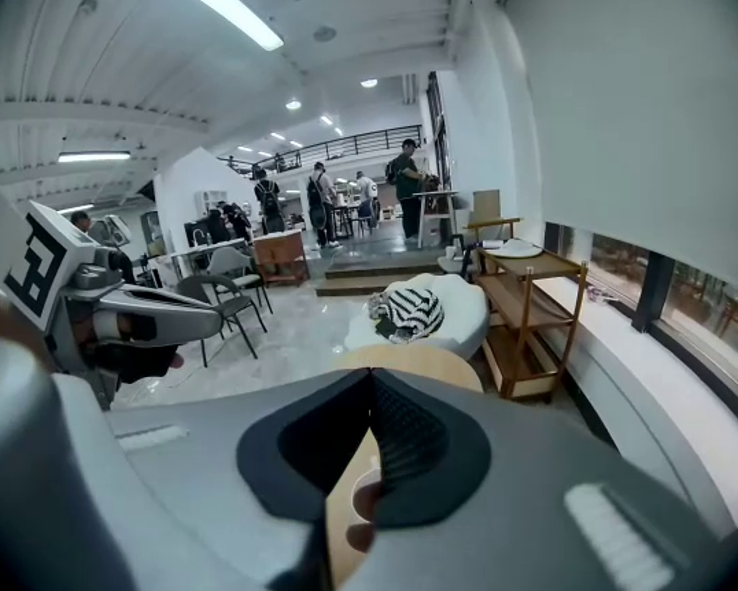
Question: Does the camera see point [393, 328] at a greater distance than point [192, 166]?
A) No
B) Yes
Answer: A)

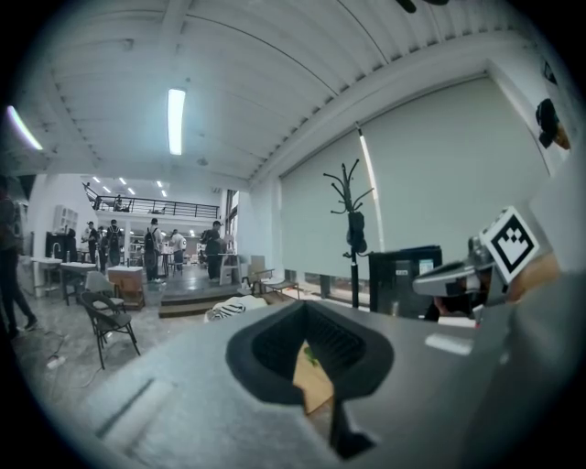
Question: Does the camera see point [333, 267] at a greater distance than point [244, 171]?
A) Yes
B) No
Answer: B)

